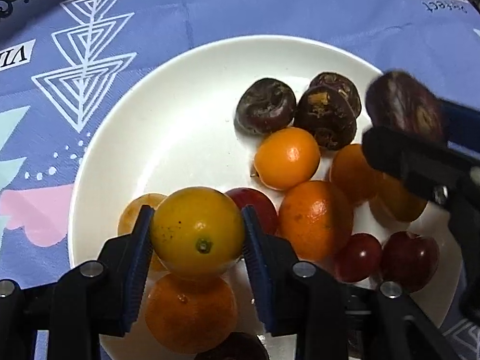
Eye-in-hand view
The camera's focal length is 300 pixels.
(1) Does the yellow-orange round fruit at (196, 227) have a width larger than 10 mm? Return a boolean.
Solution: True
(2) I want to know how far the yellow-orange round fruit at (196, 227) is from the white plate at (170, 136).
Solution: 112 mm.
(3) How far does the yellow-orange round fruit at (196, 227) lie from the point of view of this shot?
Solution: 92 mm.
